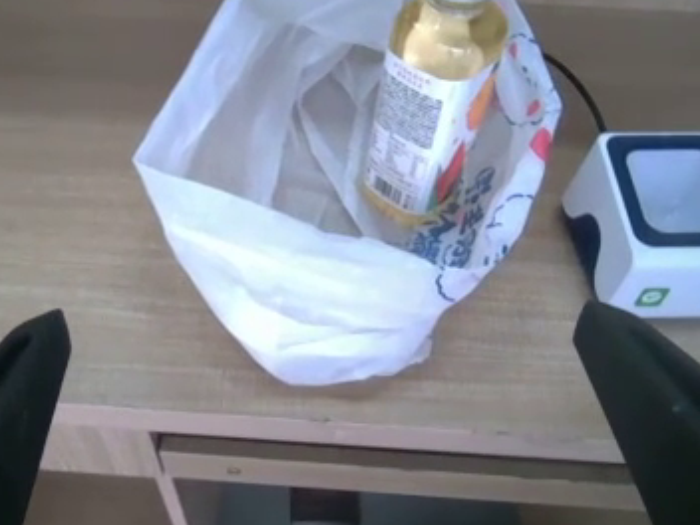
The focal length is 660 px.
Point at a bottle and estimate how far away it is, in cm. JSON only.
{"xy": [450, 34], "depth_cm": 36.5}
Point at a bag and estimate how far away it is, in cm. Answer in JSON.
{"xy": [331, 285], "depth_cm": 36.3}
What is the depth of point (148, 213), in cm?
48.2
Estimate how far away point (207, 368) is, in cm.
41.0
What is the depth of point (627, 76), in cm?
58.9
